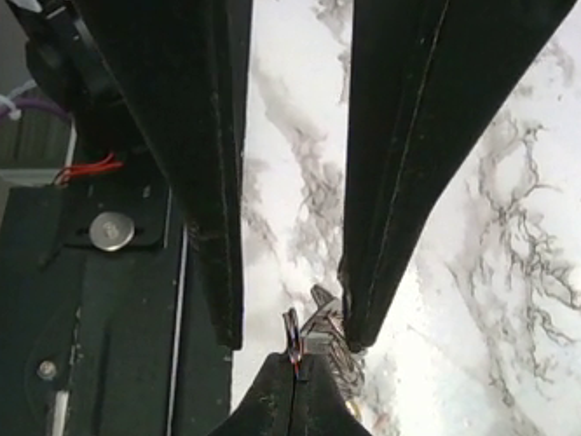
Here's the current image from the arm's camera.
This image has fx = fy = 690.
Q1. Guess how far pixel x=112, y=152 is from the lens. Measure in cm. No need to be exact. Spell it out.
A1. fifty centimetres

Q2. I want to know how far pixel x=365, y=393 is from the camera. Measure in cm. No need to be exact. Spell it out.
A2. forty-one centimetres

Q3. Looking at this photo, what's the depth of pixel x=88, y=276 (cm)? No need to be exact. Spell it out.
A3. forty-six centimetres

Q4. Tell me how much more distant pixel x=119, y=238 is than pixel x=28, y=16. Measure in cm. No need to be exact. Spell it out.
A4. eight centimetres

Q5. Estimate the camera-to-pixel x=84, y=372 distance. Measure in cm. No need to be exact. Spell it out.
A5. forty-three centimetres

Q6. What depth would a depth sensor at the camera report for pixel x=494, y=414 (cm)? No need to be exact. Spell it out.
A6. forty centimetres

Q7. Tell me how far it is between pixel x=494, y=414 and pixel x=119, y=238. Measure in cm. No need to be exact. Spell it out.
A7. twenty-seven centimetres

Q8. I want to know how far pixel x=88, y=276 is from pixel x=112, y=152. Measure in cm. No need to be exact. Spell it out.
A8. nine centimetres

